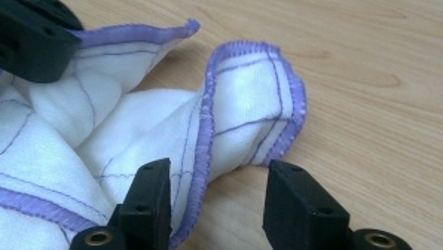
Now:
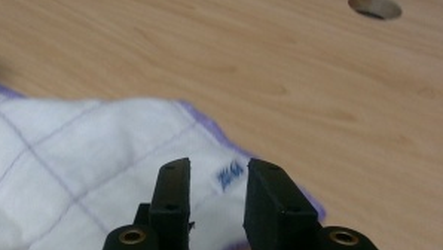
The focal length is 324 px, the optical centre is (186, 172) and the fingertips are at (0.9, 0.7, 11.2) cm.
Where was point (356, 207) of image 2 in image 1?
out of view
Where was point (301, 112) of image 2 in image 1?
[426, 110]
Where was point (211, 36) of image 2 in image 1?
[293, 14]
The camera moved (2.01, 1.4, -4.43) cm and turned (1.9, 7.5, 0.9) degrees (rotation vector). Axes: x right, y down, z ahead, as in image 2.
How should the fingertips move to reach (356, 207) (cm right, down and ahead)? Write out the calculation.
Match in image 1: out of view, so can't triangulate
Depth by eye ≈ 17.8 cm
Right of the camera = (x − centre x) × depth ÷ focal length = (356 − 186) × 17.8 ÷ 324 = 9.3 cm
Down from the camera = (y − centre y) × depth ÷ focal length = (207 − 172) × 17.8 ÷ 324 = 1.9 cm
Offset = (right, down, depth) − fingertips = (9.3, 1.9, 17.8) − (0.9, 0.7, 11.2) = (8.4, 1.2, 6.6) cm
If I closed now, would that point be between the fingertips? no
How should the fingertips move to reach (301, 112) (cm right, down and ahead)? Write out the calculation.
Match in image 1: (426, 110)
Lens distortion: small
With the camera's turn undone = (426, 110) rotated by (-1.9, -7.5, -0.9) degrees = (364, 122)
Parallax in x = 364 − 301 = 63 px
Pixels from centre = 364 − 186 = 178 px
Depth = (focal length × move right − pixels from centre × move ahead) ÷ parallax = (324 × 2.01 − 178 × (-4.43)) ÷ 63 = (651.24 − (-788.54)) ÷ 63 = 1439.78 ÷ 63 = 22.9 cm
Right of the camera = (x − centre x) × depth ÷ focal length = (301 − 186) × 22.9 ÷ 324 = 8.1 cm
Down from the camera = (y − centre y) × depth ÷ focal length = (112 − 172) × 22.9 ÷ 324 = -4.2 cm
Offset = (right, down, depth) − fingertips = (8.1, -4.2, 22.9) − (0.9, 0.7, 11.2) = (7.2, -4.9, 11.7) cm
If I closed now, would that point be between the fingertips? no
